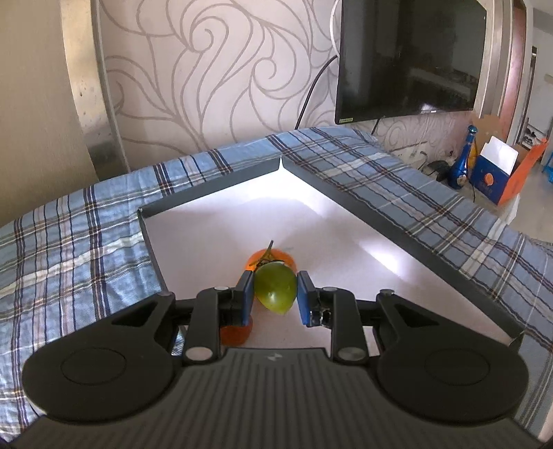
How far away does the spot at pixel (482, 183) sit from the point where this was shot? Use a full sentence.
The camera is separated from the spot at pixel (482, 183) by 0.963 metres.

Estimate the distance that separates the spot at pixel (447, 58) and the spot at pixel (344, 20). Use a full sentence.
The real-world distance between the spot at pixel (447, 58) and the spot at pixel (344, 20) is approximately 0.507 metres.

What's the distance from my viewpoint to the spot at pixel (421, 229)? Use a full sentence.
In camera coordinates, the spot at pixel (421, 229) has a depth of 0.255 metres.

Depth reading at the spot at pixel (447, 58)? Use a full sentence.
The spot at pixel (447, 58) lies at roughly 0.602 metres from the camera.

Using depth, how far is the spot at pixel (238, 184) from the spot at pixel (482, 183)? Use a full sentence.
The spot at pixel (238, 184) and the spot at pixel (482, 183) are 1.265 metres apart.

